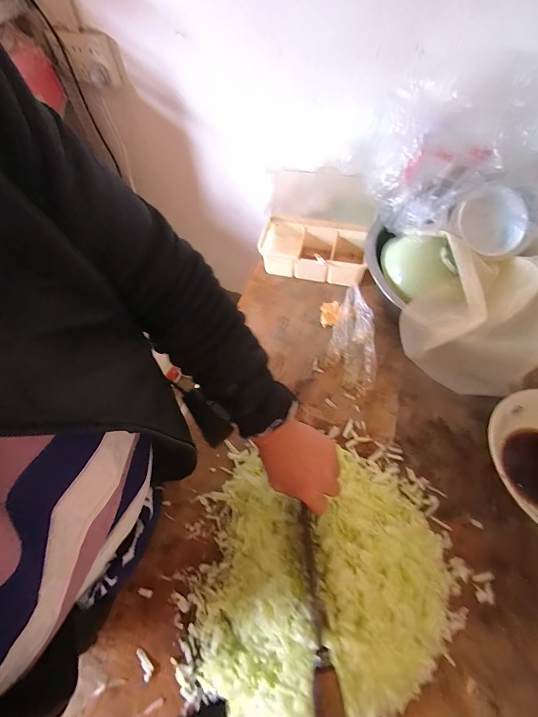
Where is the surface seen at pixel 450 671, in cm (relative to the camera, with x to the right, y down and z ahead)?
(20.2, 34.7, 36.7)

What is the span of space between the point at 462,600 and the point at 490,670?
0.208 feet

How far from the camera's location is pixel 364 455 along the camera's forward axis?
18.65 inches

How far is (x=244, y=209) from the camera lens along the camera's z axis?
863mm

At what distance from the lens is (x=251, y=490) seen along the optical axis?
1.387 feet

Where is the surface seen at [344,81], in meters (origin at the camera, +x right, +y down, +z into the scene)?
(0.136, -0.496, 0.545)

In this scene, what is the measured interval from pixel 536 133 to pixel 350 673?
2.298ft

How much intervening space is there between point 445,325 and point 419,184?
23.0 centimetres

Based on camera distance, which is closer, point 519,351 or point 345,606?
point 345,606

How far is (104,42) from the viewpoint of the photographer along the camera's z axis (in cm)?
63.1

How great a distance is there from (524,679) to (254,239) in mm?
925

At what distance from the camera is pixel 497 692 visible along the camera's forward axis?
0.360 m

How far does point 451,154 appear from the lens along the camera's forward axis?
478 millimetres

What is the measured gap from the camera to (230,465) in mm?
467

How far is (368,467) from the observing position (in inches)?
18.09

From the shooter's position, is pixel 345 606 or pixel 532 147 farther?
pixel 532 147

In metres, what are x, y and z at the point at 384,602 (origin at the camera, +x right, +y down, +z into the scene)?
(0.127, 0.266, 0.358)

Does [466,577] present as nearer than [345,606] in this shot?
No

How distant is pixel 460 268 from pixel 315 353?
26.0 centimetres

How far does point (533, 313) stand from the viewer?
1.496ft

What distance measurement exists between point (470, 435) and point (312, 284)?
1.224 ft

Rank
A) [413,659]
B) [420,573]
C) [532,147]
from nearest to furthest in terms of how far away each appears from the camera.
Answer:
[413,659] < [420,573] < [532,147]

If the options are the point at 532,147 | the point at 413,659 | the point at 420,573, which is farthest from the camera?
the point at 532,147
